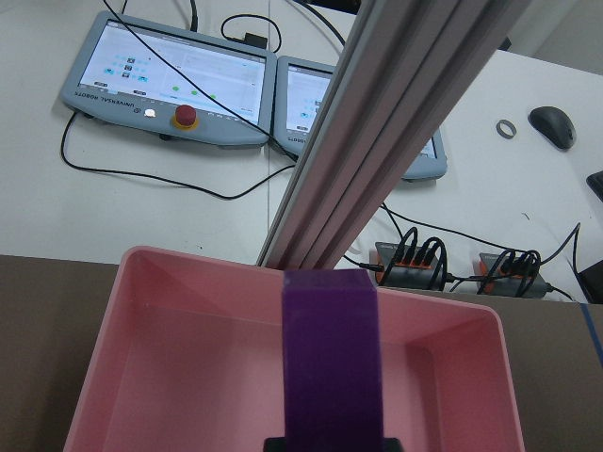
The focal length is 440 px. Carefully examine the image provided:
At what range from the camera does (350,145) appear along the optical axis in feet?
0.84

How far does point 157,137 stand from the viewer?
0.66 m

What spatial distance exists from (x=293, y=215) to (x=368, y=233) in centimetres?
37.2

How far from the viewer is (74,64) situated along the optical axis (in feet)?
2.12

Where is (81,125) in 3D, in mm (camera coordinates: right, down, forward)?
(-318, -149, 632)

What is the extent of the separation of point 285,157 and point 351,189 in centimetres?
42.1

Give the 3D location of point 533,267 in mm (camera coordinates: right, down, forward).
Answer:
(327, 56, 618)

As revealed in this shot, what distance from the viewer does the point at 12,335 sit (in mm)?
373

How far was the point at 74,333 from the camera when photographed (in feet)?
1.27

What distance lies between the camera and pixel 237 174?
0.66 m

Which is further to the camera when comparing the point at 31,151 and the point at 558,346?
the point at 31,151

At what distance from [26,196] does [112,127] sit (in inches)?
6.17

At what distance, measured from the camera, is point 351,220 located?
12.88 inches

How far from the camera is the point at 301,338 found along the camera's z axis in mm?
139

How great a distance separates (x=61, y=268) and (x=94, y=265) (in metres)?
0.03

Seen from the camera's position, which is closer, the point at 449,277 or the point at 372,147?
the point at 372,147

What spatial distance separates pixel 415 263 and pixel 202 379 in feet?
1.16

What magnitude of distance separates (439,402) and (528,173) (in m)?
0.58

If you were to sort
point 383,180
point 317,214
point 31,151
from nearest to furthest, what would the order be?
point 383,180 → point 317,214 → point 31,151

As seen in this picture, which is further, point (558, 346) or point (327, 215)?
point (558, 346)

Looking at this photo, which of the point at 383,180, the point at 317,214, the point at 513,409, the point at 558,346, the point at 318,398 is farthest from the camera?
the point at 558,346

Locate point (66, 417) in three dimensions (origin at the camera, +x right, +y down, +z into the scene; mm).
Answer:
(-190, 153, 353)

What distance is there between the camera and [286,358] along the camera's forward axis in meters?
0.14
